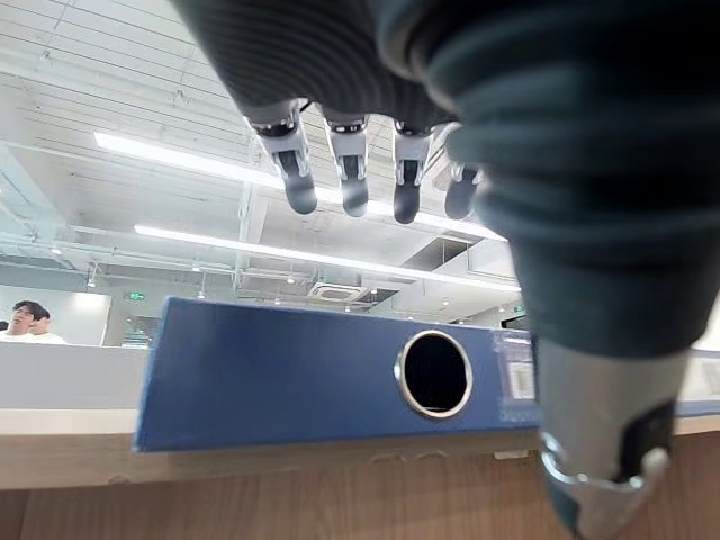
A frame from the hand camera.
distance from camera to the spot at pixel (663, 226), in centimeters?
5.1 centimeters.
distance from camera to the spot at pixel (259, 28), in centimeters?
6.5 centimeters.
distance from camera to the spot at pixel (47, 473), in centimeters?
8.3 centimeters.
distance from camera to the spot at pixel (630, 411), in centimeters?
6.6 centimeters.
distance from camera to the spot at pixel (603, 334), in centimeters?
6.1 centimeters.
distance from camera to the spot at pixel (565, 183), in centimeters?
5.3 centimeters.
